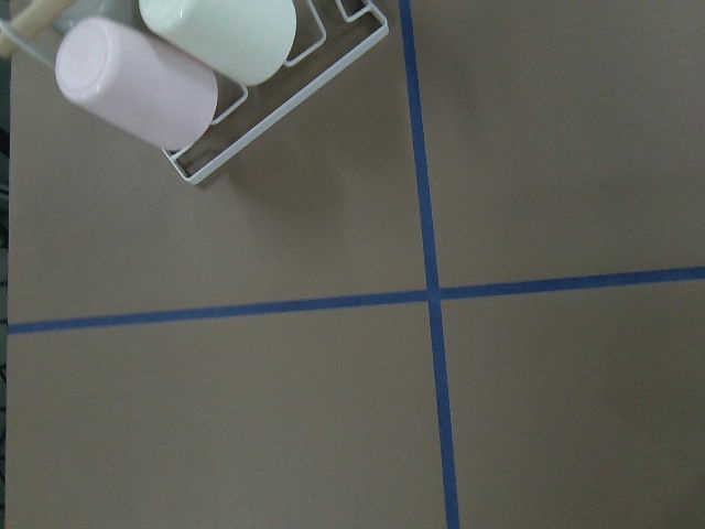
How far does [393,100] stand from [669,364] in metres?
0.30

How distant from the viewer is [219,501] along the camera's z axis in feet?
1.42

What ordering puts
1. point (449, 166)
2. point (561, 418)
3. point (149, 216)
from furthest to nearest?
point (149, 216) → point (449, 166) → point (561, 418)

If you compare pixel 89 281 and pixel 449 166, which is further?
pixel 89 281

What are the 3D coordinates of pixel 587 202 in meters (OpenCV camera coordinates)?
(0.186, -0.052, 0.406)

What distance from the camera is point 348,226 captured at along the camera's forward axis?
1.434 ft

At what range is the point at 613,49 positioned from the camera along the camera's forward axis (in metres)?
0.41

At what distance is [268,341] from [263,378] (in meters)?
0.03

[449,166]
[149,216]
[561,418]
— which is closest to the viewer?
[561,418]

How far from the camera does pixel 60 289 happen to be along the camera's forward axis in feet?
1.57

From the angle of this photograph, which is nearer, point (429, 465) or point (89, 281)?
point (429, 465)

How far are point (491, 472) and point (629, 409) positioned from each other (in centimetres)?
11.4

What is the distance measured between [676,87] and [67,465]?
1.994 feet

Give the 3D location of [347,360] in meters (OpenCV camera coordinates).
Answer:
(-0.005, 0.078, 0.426)

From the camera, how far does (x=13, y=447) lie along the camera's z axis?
47.0cm

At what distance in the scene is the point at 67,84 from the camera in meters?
0.32

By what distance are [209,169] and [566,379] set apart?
13.64 inches

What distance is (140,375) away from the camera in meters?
0.46

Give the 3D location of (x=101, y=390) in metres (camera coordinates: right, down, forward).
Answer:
(-0.226, 0.111, 0.461)

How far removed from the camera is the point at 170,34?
0.32m

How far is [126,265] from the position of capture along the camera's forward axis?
1.538 feet

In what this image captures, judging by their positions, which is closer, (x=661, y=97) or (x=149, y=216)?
(x=661, y=97)

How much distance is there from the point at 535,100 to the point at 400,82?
11.4 centimetres
